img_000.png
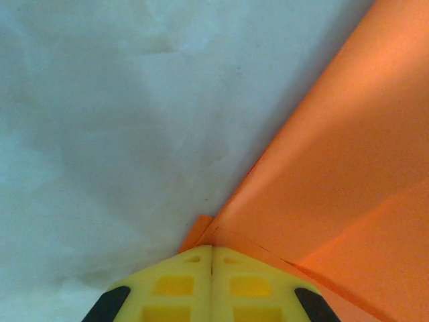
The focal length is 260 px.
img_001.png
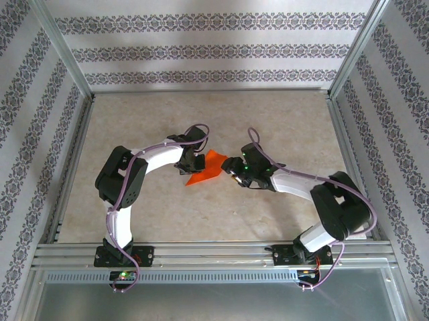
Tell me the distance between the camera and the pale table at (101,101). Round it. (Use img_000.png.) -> 3 inches
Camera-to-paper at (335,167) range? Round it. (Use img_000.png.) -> 4 inches
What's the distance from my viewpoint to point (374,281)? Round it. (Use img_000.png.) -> 4 inches
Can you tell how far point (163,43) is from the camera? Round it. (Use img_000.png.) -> 3 inches
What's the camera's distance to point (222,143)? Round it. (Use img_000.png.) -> 3 inches
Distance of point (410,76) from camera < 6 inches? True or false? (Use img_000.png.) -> true
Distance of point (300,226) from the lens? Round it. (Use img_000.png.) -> 4 inches
